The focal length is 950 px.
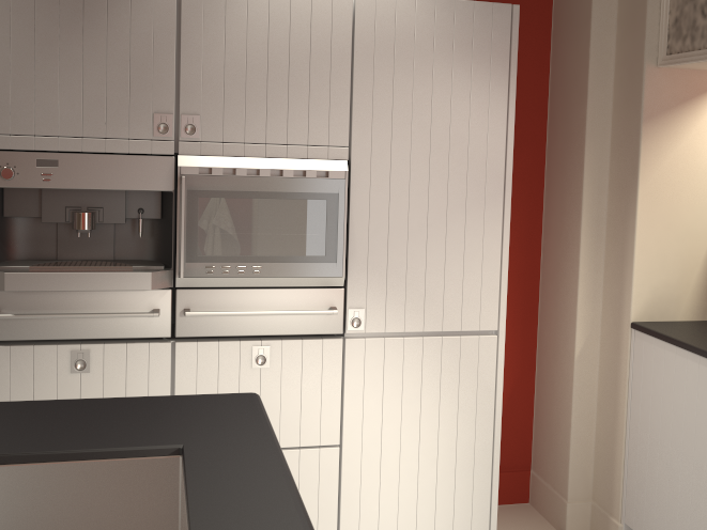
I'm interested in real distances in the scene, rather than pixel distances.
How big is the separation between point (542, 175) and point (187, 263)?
1867 millimetres

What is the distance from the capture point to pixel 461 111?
3.60 metres

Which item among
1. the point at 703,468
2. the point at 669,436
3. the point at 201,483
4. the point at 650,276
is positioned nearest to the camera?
the point at 201,483

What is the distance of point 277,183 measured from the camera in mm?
3466

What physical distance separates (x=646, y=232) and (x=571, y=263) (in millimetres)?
428

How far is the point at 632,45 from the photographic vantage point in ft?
12.7

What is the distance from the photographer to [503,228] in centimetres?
371

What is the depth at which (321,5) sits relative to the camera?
3440 millimetres

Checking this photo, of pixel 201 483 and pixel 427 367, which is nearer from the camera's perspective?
pixel 201 483

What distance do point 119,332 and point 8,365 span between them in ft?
1.24

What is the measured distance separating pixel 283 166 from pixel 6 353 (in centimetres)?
115

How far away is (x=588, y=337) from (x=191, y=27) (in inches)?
84.3

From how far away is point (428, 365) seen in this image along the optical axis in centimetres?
370

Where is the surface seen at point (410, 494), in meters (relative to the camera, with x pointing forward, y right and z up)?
(3.76, 0.22, -0.90)

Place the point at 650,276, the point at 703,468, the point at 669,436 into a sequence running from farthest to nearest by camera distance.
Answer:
the point at 650,276 → the point at 669,436 → the point at 703,468

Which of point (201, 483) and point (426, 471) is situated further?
point (426, 471)

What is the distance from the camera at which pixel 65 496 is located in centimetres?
211

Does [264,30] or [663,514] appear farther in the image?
[663,514]

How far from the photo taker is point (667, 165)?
12.6 ft

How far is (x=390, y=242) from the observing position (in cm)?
361

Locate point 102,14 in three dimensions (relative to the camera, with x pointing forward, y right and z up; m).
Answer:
(3.30, -0.86, 0.86)

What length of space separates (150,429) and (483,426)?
72.2 inches

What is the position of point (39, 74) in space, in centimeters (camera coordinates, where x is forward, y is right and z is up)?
(328, -106, 65)
